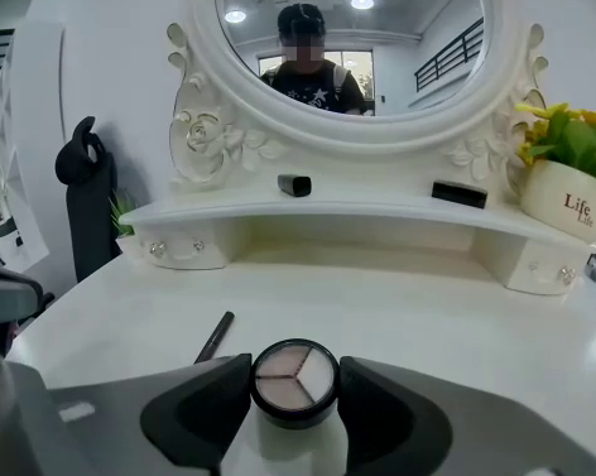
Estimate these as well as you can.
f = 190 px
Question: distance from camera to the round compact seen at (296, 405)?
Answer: That's 7.1 cm.

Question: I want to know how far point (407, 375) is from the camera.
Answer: Roughly 5.6 cm.

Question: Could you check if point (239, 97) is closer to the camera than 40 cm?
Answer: yes

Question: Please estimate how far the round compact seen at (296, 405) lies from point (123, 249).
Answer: Looks like 40.9 cm.

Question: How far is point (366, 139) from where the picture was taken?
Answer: It's roughly 23.5 cm from the lens.

